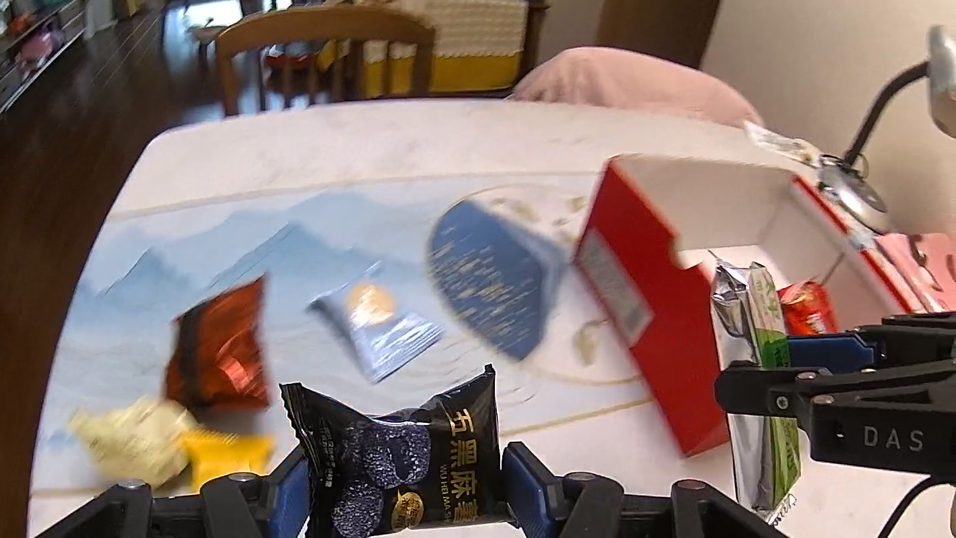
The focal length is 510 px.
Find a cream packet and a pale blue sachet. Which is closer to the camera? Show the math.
Cream packet: at (132, 439), depth ≈ 23.2 cm
Pale blue sachet: at (378, 324), depth ≈ 35.5 cm
Depths: 23.2 < 35.5
Closer: cream packet
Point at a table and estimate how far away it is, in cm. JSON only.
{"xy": [297, 146], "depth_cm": 52.7}
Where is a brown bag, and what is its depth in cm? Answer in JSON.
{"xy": [223, 348], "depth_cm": 28.4}
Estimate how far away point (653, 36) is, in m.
2.019
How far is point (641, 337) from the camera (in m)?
0.353
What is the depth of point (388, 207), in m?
0.465
